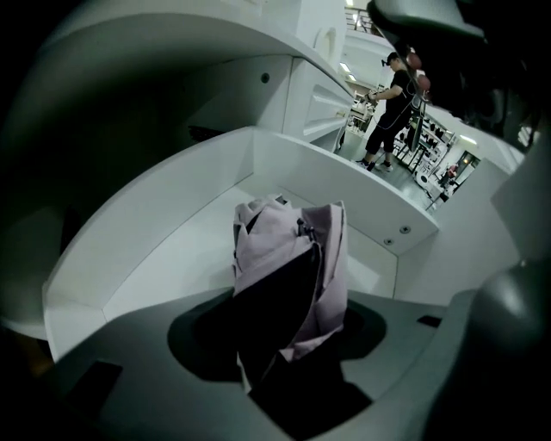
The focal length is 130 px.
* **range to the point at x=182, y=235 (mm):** 159
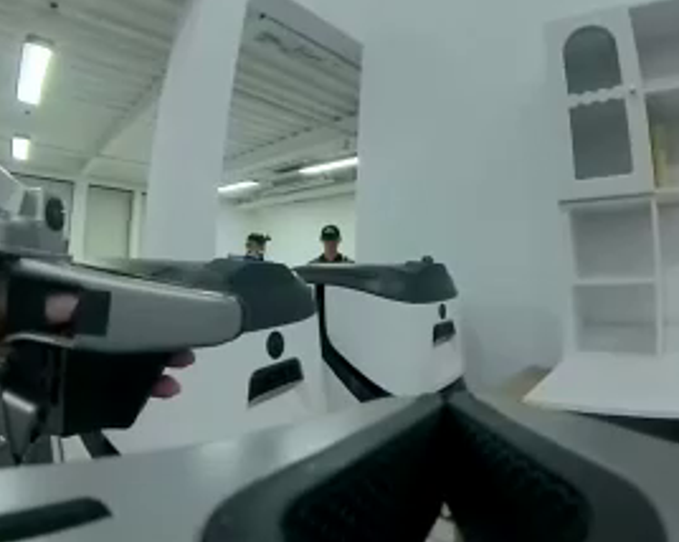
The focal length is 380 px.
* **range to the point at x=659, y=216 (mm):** 958
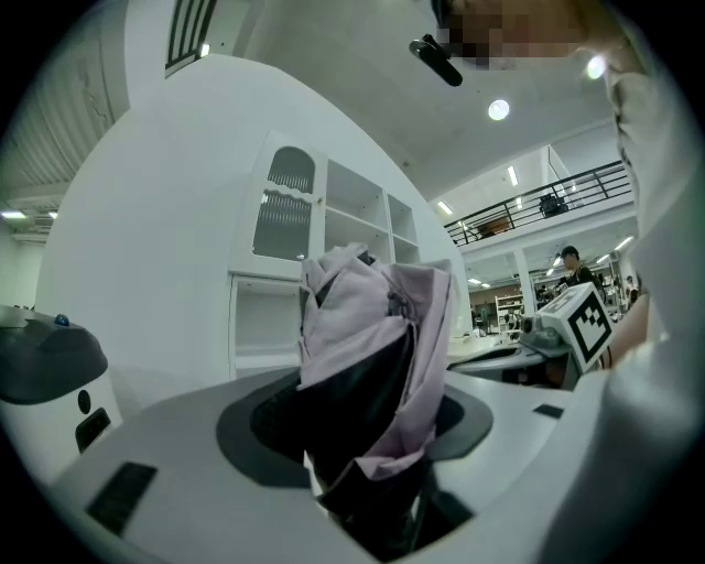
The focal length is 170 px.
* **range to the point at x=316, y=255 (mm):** 546
